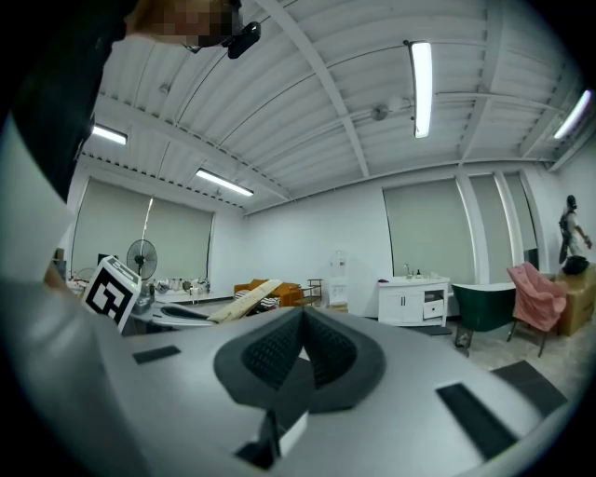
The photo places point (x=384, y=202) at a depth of 8.0 ft.
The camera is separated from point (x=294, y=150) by 6.9 ft.
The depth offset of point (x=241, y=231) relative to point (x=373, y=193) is 6.0 ft.
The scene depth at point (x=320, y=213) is 10.3 ft.
